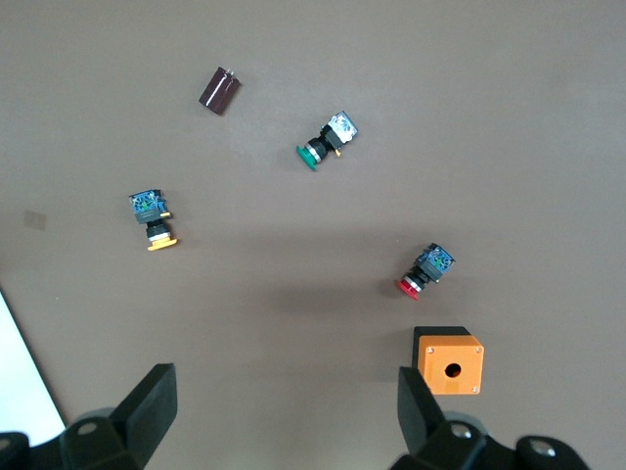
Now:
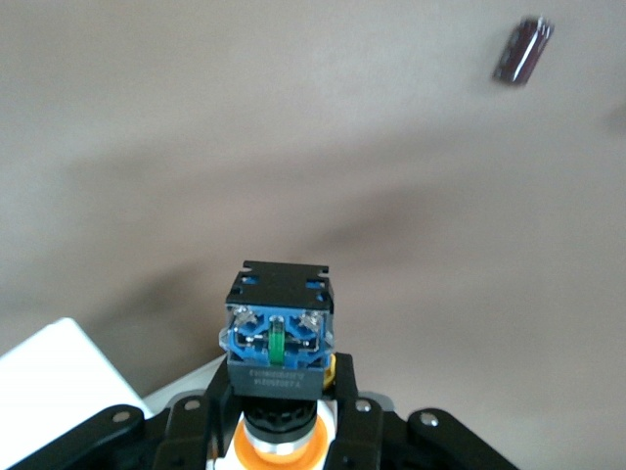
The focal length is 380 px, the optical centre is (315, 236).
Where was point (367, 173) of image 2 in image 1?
[100, 156]
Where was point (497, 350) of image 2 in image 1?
[188, 331]
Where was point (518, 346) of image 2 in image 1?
[205, 331]
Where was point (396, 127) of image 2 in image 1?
[128, 125]
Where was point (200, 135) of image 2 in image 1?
out of view
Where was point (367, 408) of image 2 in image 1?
on the gripper
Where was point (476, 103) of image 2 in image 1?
[189, 123]
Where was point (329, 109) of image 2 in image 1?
[77, 96]
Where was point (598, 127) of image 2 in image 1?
[270, 164]
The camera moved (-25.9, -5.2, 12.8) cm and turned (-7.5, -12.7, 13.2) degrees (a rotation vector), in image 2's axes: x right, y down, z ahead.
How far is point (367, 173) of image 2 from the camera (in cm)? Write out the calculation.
Same point in image 1: (100, 156)
Lens distortion: small
With the camera's turn undone = (100, 156) rotated by (7.5, 12.7, -13.2) degrees = (179, 152)
Parallax in x = 179 - 367 = -188 px
Pixels from centre = 179 - 315 = -136 px
Depth = (focal length * move right - pixels from centre * move ahead) / parallax = (380 * (-25.9) - (-136) * 12.8) / (-188) = (-9842 - (-1740.8)) / (-188) = -8101.2 / (-188) = 43.1 cm
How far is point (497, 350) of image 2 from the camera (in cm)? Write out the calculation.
Same point in image 1: (188, 331)
Lens distortion: small
With the camera's turn undone = (188, 331) rotated by (7.5, 12.7, -13.2) degrees = (296, 292)
Parallax in x = 296 - 497 = -201 px
Pixels from centre = 296 - 315 = -19 px
Depth = (focal length * move right - pixels from centre * move ahead) / parallax = (380 * (-25.9) - (-19) * 12.8) / (-201) = (-9842 - (-243.2)) / (-201) = -9598.8 / (-201) = 47.8 cm
